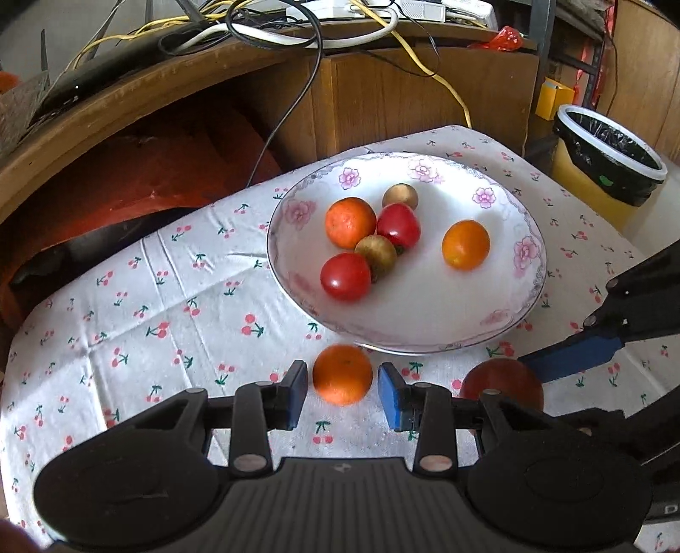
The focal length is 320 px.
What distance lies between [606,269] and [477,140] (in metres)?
0.206

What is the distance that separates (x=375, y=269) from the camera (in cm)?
18.8

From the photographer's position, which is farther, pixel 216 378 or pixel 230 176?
pixel 230 176

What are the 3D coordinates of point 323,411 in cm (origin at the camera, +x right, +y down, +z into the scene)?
(-0.9, 6.1, 15.7)

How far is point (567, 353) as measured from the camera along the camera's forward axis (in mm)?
116

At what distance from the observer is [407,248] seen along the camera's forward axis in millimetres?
203

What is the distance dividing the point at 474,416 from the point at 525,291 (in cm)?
10.4

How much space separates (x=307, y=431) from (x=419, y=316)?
91 mm

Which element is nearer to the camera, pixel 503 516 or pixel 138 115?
pixel 503 516

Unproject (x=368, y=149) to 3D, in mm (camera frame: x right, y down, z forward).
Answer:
(27, -144, 290)

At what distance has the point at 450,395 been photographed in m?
0.097

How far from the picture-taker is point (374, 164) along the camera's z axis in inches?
9.70

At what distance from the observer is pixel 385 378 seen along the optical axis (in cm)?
13.1

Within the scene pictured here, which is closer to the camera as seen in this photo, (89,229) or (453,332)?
(453,332)

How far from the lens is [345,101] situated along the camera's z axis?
25.6cm

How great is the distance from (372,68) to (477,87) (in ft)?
0.622

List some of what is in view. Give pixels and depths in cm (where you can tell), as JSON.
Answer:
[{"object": "dark red fruit", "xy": [502, 383]}, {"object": "white flowered plate", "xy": [425, 302], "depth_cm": 18.8}, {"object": "loose orange", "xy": [342, 374], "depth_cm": 14.7}, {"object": "black liner", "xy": [607, 169]}, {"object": "curved wooden desk", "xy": [382, 98], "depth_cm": 27.5}]

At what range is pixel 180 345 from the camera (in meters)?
0.180
